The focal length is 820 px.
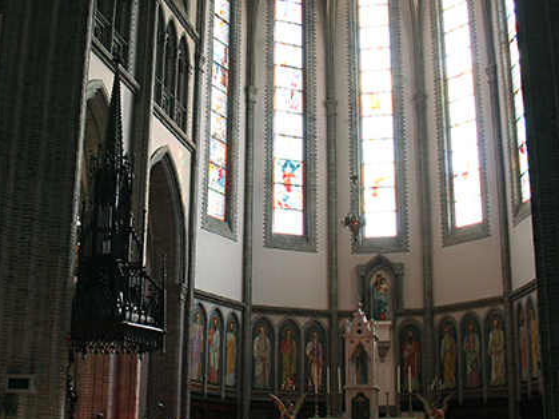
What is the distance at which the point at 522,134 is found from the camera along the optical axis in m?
22.0

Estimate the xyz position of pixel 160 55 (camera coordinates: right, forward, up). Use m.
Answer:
(-3.02, 20.76, 3.91)

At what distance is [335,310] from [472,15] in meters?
9.78

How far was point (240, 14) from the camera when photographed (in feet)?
84.8

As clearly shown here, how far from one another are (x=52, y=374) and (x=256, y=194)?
41.6 ft

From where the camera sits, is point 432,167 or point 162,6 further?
point 432,167

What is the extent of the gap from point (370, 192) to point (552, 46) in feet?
42.7

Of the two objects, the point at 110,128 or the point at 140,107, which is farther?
the point at 140,107

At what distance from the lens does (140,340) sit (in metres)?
13.9

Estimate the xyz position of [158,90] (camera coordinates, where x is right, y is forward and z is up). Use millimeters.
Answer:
(-3039, 20402, 2986)

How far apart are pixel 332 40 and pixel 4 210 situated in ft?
51.8

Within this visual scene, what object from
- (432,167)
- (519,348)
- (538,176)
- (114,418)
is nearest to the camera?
(538,176)

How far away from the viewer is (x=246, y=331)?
2355 cm

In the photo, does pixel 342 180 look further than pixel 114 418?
Yes

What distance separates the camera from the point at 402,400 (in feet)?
76.6

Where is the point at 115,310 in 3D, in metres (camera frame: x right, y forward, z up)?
(-2.77, 13.64, -1.70)

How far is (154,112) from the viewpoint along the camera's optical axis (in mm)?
19555

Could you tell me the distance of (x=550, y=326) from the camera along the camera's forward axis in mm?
11988

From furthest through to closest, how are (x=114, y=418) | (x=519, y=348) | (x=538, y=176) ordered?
(x=519, y=348), (x=114, y=418), (x=538, y=176)

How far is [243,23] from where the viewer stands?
26040mm

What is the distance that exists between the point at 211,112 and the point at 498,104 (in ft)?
26.7

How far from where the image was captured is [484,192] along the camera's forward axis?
76.6ft

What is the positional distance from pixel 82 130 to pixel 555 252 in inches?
328
